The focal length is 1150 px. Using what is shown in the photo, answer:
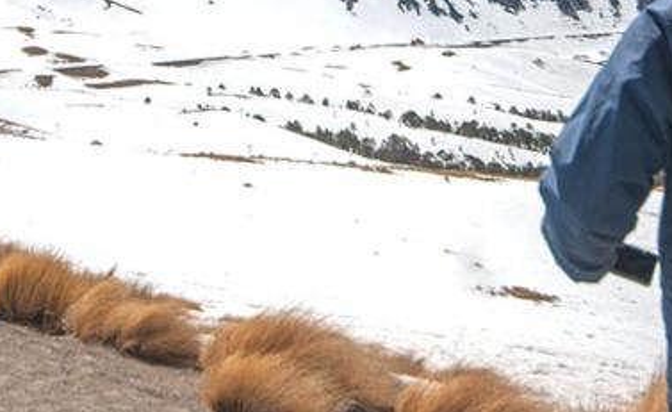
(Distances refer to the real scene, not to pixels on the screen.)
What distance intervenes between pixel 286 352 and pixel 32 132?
3480 cm

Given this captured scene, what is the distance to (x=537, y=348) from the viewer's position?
12397 millimetres

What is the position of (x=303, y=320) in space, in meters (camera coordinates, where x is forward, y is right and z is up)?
(7.92, -0.21, -0.77)

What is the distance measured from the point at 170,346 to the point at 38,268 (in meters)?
1.48

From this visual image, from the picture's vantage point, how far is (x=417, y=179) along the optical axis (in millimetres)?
33386

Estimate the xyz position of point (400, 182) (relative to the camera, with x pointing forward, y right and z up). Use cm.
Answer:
(3121, 176, 63)

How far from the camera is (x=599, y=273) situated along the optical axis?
98.8 inches

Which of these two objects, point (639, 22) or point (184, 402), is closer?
point (639, 22)

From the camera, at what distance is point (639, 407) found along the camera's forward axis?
5446 mm

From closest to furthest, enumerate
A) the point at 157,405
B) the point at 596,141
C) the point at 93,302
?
the point at 596,141
the point at 157,405
the point at 93,302

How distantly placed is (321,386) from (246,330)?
33.3 inches

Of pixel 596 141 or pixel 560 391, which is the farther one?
pixel 560 391

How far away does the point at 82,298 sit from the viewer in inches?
329

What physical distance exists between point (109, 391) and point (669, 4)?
505 cm

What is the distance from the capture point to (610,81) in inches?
90.4

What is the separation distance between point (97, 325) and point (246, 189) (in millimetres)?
18147

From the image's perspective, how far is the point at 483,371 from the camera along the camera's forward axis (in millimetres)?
6563

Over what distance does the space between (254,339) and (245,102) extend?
70.6 metres

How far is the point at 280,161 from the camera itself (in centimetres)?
3506

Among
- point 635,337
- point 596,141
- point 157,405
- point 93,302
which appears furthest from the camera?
point 635,337

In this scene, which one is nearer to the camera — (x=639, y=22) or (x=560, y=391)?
(x=639, y=22)

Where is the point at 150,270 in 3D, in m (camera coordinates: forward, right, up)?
(15.18, -2.40, -0.82)

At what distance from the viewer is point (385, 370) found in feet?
26.6
